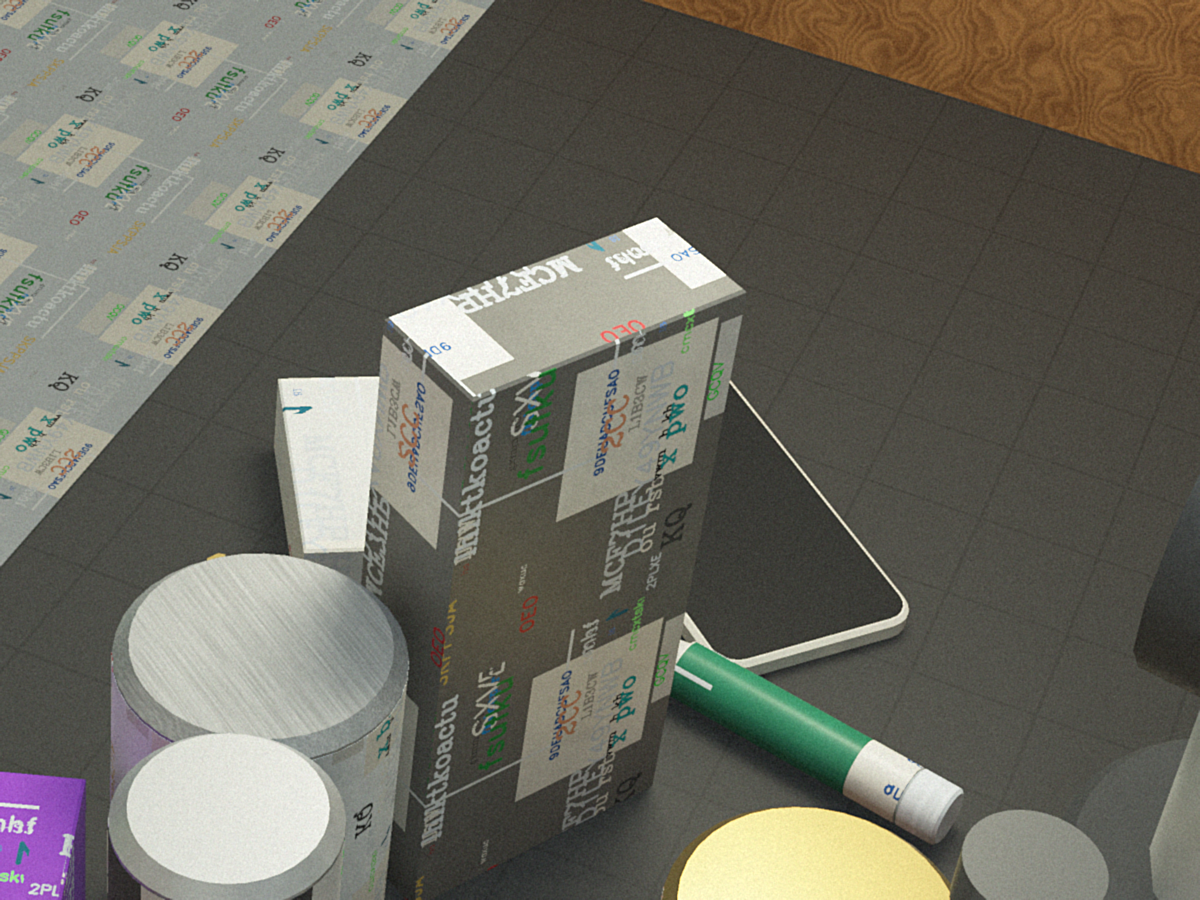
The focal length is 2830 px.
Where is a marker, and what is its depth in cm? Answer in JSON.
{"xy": [815, 743], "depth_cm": 83.6}
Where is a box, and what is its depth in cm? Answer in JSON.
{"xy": [542, 537], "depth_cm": 72.3}
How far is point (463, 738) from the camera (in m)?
0.76
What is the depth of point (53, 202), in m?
2.10
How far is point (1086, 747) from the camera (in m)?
0.87
